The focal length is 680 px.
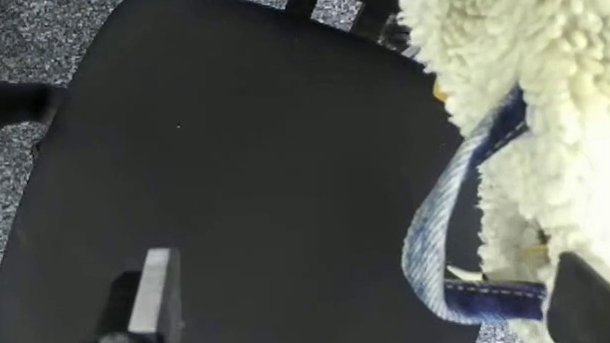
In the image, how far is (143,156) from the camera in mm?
632

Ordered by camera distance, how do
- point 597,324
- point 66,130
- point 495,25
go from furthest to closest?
point 66,130 → point 495,25 → point 597,324

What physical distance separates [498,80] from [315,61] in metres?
0.487

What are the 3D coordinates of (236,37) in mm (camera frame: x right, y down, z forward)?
(-66, -127, 646)

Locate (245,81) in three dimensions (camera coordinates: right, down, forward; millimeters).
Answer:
(-58, -85, 647)

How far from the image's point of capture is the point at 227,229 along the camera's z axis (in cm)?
64.4

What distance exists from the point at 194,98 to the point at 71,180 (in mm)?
139

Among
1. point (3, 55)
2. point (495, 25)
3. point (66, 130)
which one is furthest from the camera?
point (3, 55)

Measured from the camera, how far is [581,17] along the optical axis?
0.154 m

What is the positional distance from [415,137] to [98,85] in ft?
1.001

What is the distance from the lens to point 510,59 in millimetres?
174

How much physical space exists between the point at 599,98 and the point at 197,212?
1.680ft

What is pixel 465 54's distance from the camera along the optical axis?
7.31 inches

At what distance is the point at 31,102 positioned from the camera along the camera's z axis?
26.70 inches

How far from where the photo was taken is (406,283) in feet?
2.205

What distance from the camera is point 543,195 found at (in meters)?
0.170

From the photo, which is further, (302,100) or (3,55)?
(3,55)

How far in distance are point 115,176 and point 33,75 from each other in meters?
0.537

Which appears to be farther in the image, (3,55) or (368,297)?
(3,55)

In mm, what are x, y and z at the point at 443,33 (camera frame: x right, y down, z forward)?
(36, -37, 188)

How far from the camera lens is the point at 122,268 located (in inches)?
24.81

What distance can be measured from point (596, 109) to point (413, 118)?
51.2 centimetres

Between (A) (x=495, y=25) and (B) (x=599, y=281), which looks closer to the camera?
(B) (x=599, y=281)
